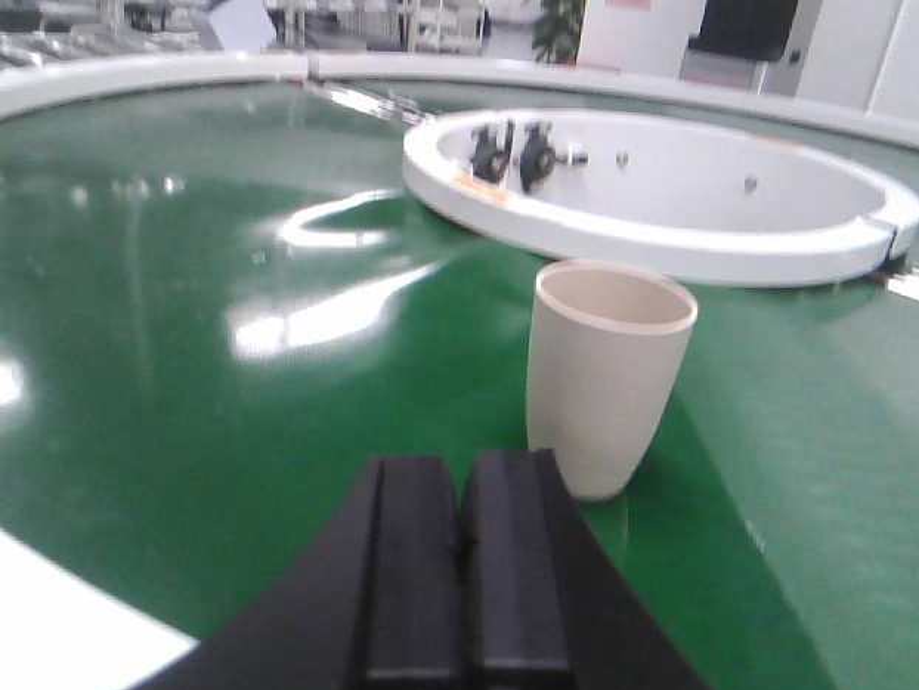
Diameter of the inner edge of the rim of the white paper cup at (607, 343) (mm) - 72 millimeters
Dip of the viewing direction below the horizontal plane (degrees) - 28°
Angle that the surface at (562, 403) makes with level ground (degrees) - 84°
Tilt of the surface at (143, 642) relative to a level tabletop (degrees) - 0°
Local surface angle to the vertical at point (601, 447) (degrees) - 9°
